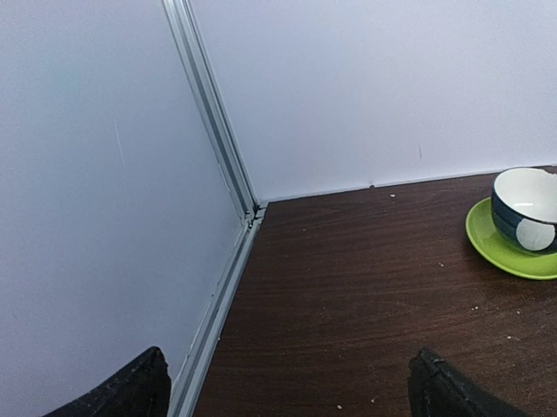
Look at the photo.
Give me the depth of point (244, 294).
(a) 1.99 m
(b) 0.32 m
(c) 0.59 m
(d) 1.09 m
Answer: (b)
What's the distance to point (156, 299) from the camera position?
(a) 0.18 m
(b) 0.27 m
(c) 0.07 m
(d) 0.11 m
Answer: (b)
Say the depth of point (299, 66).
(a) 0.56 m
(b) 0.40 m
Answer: (b)
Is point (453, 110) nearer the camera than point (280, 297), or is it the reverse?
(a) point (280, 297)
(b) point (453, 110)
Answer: (a)
